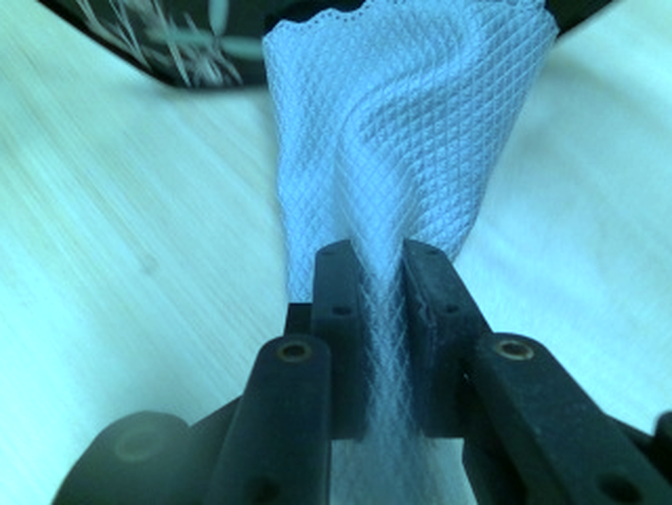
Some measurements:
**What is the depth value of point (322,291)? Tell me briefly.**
Approximately 0.083 meters.

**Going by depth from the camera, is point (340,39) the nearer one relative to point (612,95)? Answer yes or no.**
Yes

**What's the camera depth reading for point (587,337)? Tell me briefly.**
Looks like 0.121 meters.

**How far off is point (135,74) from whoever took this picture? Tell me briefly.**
About 0.155 meters.

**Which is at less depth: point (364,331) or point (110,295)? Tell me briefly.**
Point (364,331), it seems.

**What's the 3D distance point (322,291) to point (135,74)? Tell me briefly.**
Best guess: 0.119 meters.

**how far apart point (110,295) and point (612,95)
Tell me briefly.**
Estimated: 0.162 meters.

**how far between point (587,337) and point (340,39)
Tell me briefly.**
It comes to 0.100 meters.

